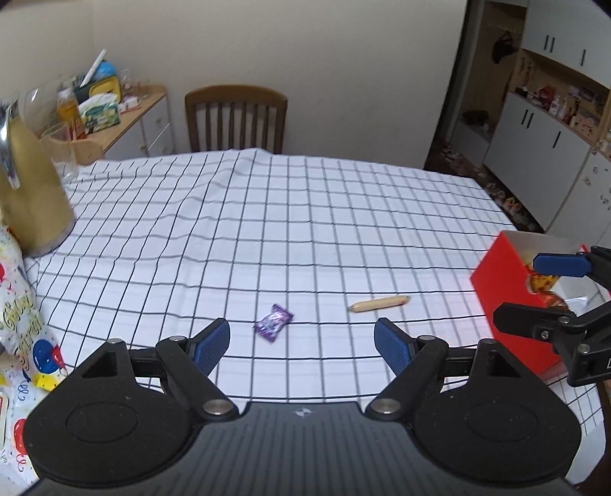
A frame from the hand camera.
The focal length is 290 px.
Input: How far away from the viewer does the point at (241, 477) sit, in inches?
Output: 1.5 inches
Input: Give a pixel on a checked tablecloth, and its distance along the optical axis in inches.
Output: (306, 214), 18.4 inches
